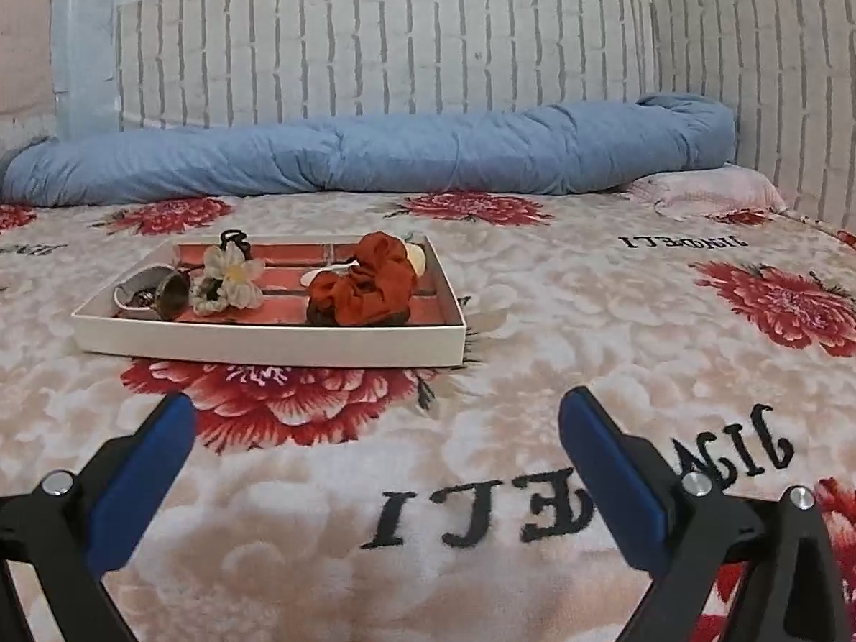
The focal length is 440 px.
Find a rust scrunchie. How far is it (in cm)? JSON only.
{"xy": [375, 290], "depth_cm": 36.2}
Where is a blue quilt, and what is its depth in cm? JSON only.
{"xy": [583, 147], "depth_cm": 87.5}
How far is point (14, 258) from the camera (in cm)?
56.4
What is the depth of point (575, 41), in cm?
120.6
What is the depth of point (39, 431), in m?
0.227
